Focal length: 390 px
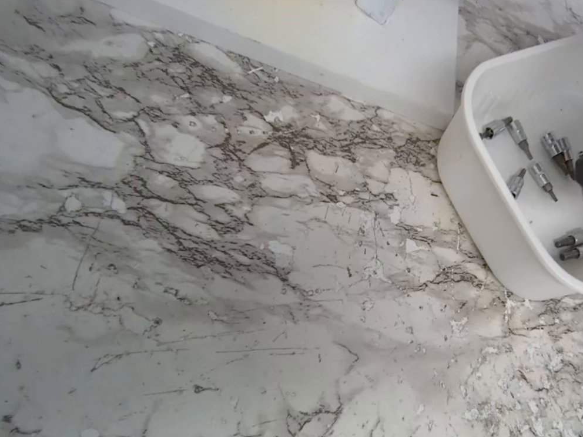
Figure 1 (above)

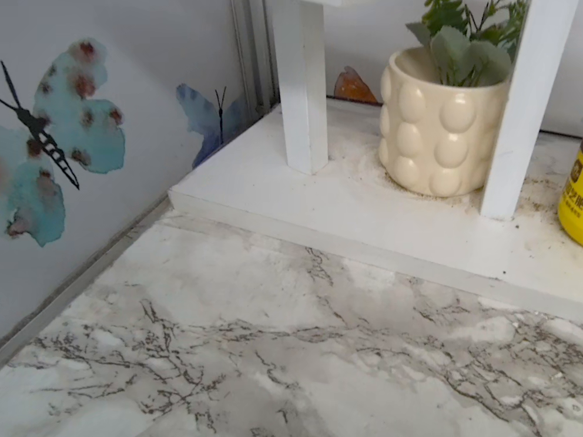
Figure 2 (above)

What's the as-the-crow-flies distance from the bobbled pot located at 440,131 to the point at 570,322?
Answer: Best guess: 147 millimeters.
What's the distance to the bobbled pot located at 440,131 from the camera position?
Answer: 263 millimeters, roughly.
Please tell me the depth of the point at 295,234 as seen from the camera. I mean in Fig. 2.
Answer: It's 288 millimeters away.
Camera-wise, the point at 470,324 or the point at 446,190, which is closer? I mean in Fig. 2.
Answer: That would be the point at 470,324.
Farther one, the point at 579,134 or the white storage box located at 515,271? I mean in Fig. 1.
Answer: The more distant is the point at 579,134.
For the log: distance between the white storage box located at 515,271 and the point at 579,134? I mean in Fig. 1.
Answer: approx 196 millimeters
